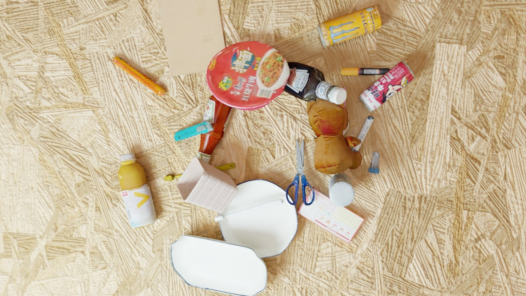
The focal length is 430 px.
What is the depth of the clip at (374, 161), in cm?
108.7
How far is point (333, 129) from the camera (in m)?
0.969
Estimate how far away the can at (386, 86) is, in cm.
104.4
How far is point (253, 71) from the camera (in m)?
0.994
